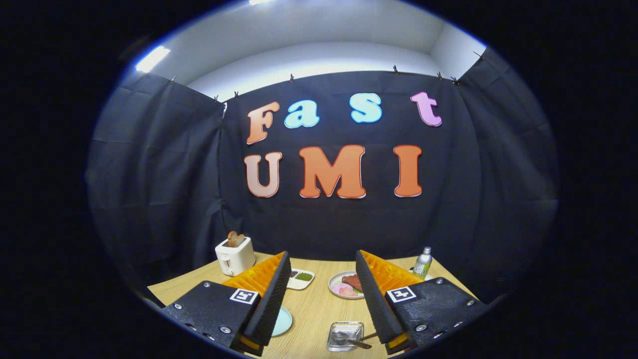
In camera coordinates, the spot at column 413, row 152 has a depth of 798 mm.
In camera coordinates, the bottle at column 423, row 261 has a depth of 447 mm.
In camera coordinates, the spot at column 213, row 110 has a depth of 1048 mm.
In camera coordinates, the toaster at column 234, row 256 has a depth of 546 mm.
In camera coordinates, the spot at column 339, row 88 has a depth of 895 mm.
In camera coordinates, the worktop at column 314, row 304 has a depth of 425 mm.
